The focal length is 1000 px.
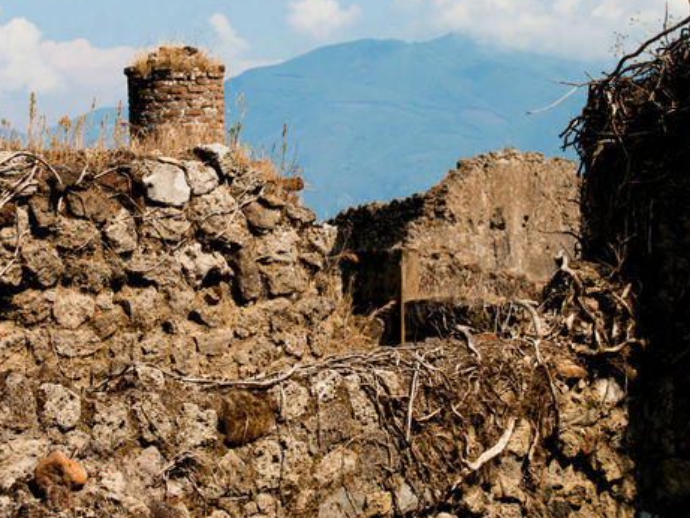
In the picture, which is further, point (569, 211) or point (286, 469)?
point (569, 211)

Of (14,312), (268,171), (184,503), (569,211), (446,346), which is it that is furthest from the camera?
(569,211)

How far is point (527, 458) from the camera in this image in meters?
5.13

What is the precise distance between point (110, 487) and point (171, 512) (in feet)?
1.01

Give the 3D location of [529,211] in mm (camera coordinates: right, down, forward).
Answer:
(2952, -765, 16183)

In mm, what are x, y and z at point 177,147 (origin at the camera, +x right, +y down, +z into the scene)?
(-1376, -915, 8130)

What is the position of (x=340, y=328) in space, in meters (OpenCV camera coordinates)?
(-0.04, 0.57, 8.36)

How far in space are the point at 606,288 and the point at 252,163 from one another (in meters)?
3.44

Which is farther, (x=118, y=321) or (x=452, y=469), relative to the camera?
(x=118, y=321)

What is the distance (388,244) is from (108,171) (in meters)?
8.98

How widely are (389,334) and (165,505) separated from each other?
5.13 meters

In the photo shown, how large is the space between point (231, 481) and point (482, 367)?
144cm

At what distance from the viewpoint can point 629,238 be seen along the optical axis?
5.66m

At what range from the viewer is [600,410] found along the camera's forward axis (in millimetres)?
5386

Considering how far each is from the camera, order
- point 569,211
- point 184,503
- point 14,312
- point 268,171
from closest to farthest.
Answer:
1. point 184,503
2. point 14,312
3. point 268,171
4. point 569,211

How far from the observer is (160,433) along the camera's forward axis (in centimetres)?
430

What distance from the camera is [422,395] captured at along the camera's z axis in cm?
484

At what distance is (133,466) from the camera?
407 cm

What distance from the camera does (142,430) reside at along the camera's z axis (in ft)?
14.1

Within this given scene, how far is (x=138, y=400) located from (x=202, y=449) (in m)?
0.35

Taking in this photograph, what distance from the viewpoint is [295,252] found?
26.1 ft

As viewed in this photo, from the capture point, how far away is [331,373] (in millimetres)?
4673

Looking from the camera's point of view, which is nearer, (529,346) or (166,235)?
(529,346)
